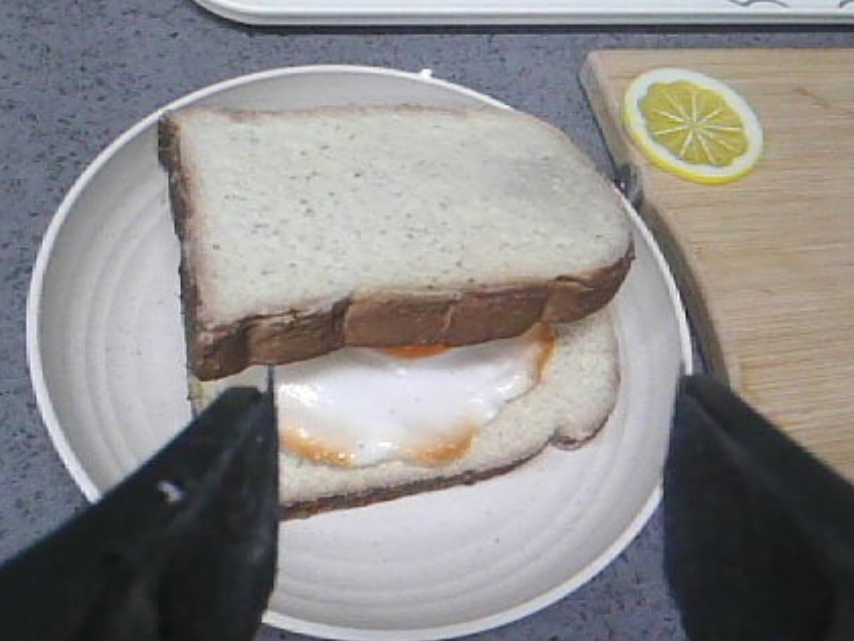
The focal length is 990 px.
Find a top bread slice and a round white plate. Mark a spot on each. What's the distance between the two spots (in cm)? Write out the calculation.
Top bread slice: at (341, 226), depth ~ 28.7 cm
Round white plate: at (459, 560), depth ~ 27.9 cm
Offset in the image plane ~ 10.0 cm
Depth offset = 28.7 - 27.9 = 0.8 cm
Straight-line distance = sqrt(offset in the image plane**2 + depth offset**2) = sqrt(10.0**2 + 0.8**2) = 10.0 cm
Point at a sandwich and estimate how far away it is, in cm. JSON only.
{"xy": [418, 262], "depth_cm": 28.3}
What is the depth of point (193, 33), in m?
0.389
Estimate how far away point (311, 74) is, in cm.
35.2
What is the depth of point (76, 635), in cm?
6.8
